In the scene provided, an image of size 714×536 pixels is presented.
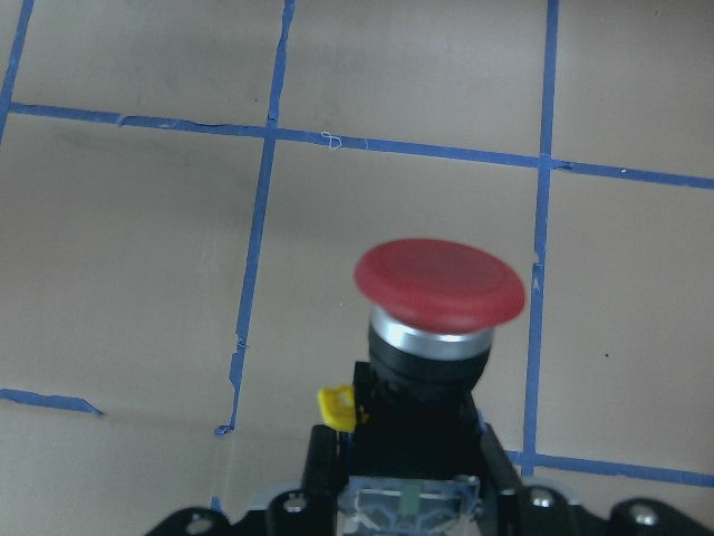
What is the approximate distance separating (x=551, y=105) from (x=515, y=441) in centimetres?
28.8

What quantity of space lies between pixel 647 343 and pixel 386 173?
0.843 ft

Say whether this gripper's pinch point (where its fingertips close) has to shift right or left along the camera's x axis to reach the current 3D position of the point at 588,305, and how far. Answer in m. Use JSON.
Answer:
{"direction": "right", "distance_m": 0.176}

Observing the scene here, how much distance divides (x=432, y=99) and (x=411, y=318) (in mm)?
384

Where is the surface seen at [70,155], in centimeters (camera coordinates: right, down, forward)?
(-25.2, -10.0, 45.0)

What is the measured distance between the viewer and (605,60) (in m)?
0.463

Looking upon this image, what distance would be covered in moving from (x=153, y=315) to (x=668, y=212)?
442mm

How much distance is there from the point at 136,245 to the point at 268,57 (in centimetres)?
20.2

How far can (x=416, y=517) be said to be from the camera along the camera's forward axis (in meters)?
0.141

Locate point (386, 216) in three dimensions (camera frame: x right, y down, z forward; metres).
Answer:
(0.023, -0.046, 0.441)

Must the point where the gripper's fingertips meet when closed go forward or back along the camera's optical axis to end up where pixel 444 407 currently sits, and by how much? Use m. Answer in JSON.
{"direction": "back", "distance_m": 0.024}

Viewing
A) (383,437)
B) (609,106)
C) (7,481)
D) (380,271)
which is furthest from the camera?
(609,106)

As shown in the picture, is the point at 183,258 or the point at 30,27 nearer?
the point at 183,258

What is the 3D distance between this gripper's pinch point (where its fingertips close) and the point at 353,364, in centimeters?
26.2

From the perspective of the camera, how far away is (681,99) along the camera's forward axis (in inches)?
17.96

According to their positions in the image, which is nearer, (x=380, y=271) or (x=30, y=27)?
(x=380, y=271)

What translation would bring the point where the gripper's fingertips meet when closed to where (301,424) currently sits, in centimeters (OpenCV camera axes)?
(-5.9, 6.6, 25.2)

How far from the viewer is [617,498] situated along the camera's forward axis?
40.3 centimetres

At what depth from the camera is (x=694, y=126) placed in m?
0.452

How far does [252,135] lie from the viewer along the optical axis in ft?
1.485

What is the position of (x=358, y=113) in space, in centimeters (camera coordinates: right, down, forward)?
(-0.1, -13.8, 45.6)

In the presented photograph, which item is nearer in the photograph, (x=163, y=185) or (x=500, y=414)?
(x=500, y=414)

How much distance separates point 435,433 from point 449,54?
406mm

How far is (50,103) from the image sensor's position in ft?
1.502

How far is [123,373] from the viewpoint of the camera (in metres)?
0.419

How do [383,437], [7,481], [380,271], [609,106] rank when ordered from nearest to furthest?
[380,271] < [383,437] < [7,481] < [609,106]

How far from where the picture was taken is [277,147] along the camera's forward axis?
451 millimetres
